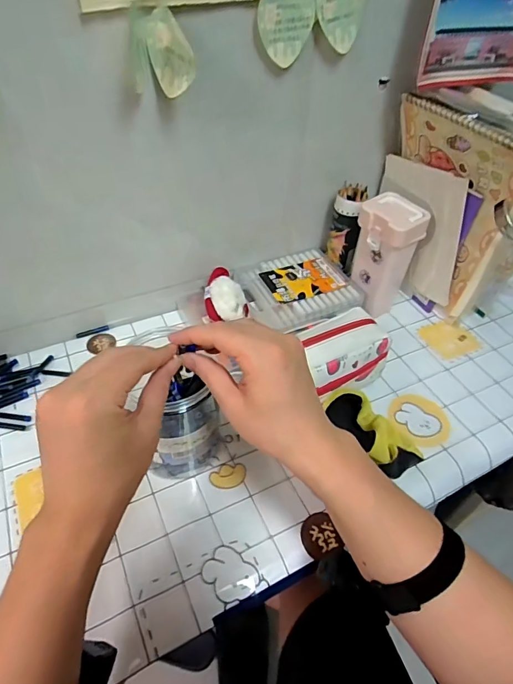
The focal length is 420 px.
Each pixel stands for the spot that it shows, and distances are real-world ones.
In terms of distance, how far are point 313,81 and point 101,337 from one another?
454mm

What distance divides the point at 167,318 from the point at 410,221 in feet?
1.263

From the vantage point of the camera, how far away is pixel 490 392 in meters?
0.600

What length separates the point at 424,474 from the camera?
0.509 meters

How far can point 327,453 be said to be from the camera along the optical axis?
1.048 ft

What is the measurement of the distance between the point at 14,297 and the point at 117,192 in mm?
201

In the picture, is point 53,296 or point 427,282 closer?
point 53,296

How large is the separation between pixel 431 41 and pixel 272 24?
0.679ft

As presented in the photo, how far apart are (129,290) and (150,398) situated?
357 mm

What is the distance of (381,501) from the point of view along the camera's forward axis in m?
0.322

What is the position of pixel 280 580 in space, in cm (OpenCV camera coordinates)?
(2.4, 23.9, 42.5)

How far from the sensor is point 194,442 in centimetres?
43.1

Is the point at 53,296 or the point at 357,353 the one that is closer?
the point at 357,353

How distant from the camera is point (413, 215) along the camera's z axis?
0.582 meters

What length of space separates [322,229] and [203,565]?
0.530 m

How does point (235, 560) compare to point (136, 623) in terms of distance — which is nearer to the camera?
point (136, 623)

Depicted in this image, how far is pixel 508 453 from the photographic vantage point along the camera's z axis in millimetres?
547

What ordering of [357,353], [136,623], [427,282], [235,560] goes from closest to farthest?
[136,623], [235,560], [357,353], [427,282]

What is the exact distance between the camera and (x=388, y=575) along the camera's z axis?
32.5cm

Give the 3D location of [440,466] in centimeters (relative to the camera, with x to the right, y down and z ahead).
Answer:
(22.4, 15.2, 51.6)

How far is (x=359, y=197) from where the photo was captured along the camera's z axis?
64.5 centimetres

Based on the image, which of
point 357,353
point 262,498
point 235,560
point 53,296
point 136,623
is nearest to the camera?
point 136,623

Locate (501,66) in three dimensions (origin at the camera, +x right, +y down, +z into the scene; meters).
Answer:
(0.346, -0.389, 0.598)
